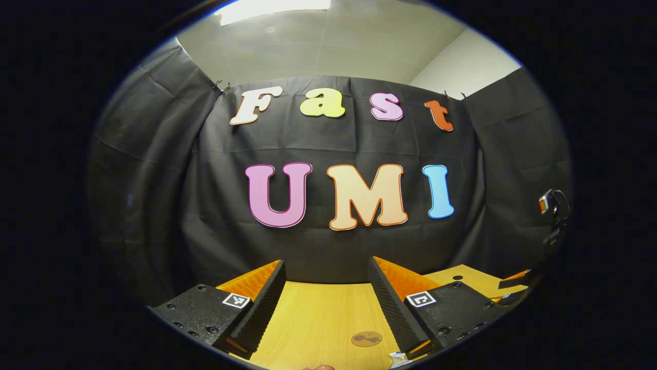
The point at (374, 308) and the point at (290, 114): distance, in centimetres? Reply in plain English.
The distance is about 107.7 cm.

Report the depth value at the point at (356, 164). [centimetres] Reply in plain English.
About 71.3 cm from the camera.

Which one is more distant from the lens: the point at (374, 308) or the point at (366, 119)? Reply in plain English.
That would be the point at (366, 119).

